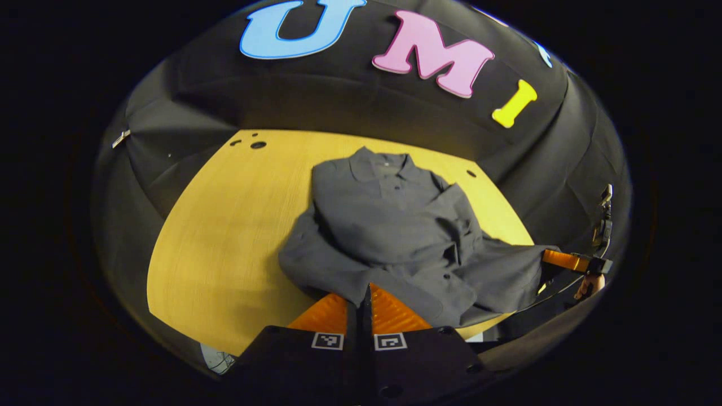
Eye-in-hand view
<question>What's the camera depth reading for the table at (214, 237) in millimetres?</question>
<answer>~254 mm</answer>
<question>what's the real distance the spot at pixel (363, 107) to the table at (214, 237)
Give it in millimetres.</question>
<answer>~561 mm</answer>
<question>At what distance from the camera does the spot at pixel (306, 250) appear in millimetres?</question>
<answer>~259 mm</answer>
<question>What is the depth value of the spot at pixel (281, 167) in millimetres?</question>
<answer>~431 mm</answer>
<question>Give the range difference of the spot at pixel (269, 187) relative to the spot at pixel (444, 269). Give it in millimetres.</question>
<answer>~99 mm</answer>
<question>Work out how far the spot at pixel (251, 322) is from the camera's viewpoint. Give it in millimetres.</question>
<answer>~178 mm</answer>
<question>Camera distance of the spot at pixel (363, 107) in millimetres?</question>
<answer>~492 mm</answer>
